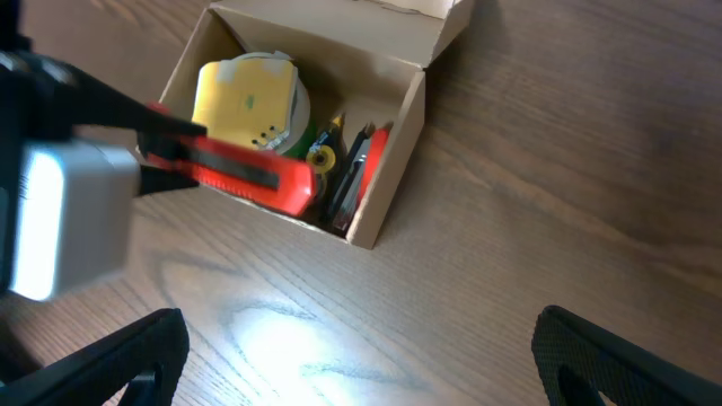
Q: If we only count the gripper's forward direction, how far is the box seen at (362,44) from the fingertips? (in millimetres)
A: 222 mm
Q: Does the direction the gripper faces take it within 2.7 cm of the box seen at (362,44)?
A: No
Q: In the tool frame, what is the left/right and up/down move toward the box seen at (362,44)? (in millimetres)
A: 2 mm right, 65 mm up
